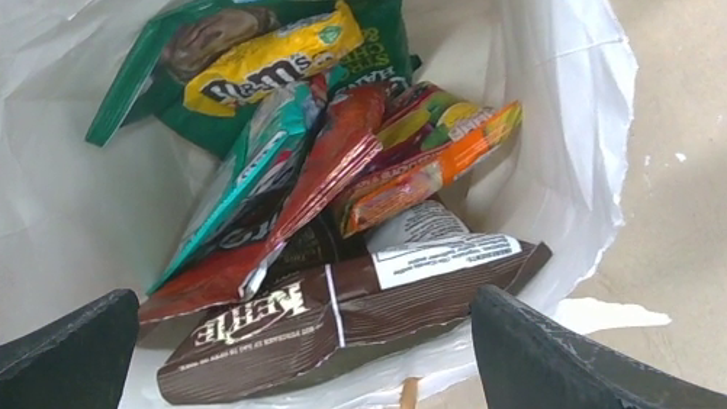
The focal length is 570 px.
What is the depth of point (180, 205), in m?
0.402
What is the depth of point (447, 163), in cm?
34.1
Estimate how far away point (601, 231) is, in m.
0.187
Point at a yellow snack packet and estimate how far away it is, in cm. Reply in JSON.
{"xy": [299, 51], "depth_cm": 35.6}
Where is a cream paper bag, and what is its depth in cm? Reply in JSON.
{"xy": [70, 221], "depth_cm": 27.8}
